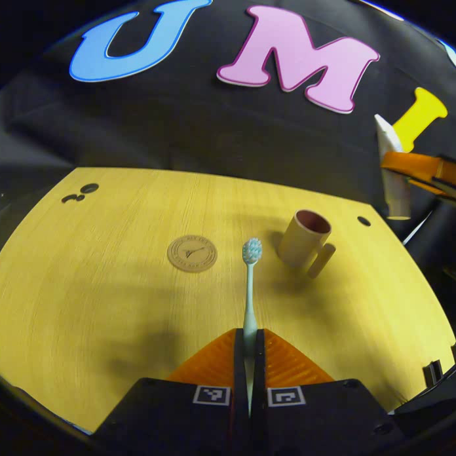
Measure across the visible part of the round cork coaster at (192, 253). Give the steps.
Actual size ≈ 9.4 cm
Edge pixels: (167, 253), (217, 253)
Apparent size = 217 − 167 = 50 px
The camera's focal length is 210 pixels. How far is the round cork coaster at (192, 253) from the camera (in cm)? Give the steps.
Depth = focal length × actual size / apparent size = 210 × 9.4 / 50 = 39.5 cm
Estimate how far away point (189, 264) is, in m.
0.36
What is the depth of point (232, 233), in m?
0.46
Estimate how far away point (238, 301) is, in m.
0.33
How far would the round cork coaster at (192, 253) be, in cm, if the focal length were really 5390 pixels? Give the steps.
Depth = focal length × actual size / apparent size = 5390 × 9.4 / 50 = 1013.3 cm
